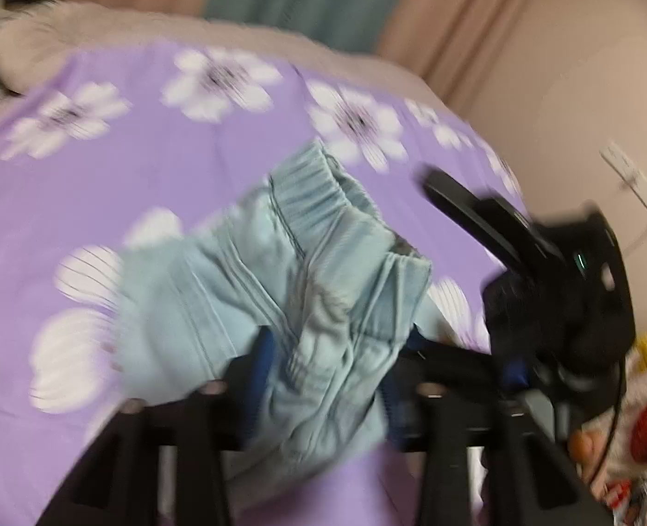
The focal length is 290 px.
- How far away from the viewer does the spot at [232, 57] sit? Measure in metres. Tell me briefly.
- The camera depth at the spot at [232, 57] is 0.46 m.
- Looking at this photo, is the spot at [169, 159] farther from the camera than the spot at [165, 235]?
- yes
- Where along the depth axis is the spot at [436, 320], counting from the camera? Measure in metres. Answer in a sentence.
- From the lens, the spot at [436, 320] is about 0.29 m away.
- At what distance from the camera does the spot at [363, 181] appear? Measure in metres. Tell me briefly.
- The spot at [363, 181] is at a depth of 0.44 m.
